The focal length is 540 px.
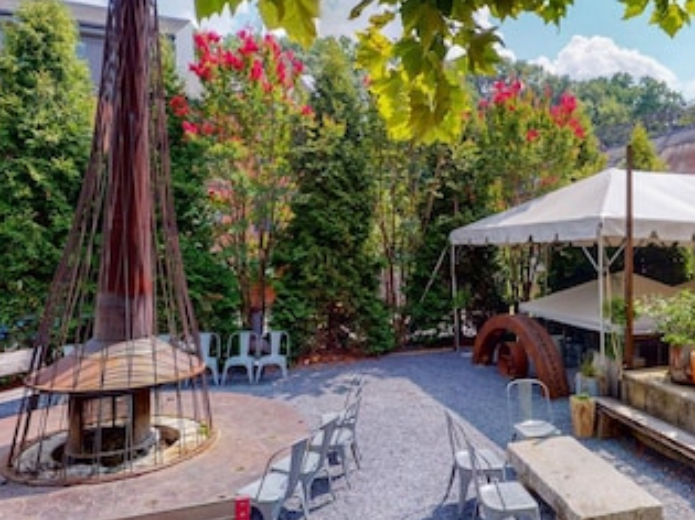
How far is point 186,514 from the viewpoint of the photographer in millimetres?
3573

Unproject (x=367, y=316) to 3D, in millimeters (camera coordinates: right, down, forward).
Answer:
(493, 1078, 10874)

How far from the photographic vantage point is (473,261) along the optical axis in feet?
38.4

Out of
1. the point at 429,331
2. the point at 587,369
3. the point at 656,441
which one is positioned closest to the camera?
the point at 656,441

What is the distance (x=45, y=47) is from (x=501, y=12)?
373 inches

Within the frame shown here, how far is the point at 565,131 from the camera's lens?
36.6 feet

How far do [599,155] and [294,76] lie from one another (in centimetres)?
778

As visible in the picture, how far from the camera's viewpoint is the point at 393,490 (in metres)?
5.05

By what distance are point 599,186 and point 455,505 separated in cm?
506

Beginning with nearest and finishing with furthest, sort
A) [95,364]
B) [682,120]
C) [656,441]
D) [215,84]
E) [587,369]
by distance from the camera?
1. [95,364]
2. [656,441]
3. [587,369]
4. [215,84]
5. [682,120]

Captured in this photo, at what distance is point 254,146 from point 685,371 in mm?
7628

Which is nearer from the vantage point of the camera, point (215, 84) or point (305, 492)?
point (305, 492)

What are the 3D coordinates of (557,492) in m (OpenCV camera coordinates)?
(1.59, 1.73, 3.95)

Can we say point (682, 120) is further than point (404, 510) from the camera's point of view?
Yes

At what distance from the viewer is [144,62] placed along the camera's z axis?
459cm

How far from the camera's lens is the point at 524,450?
482cm

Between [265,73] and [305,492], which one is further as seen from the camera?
[265,73]

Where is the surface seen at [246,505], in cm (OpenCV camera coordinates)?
(-57, 147, 352)

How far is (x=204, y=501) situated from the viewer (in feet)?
12.1

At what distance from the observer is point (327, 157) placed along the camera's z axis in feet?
34.4

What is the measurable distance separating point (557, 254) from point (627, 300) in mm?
5549

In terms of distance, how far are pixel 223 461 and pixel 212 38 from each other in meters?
7.73

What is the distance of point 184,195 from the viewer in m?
9.90
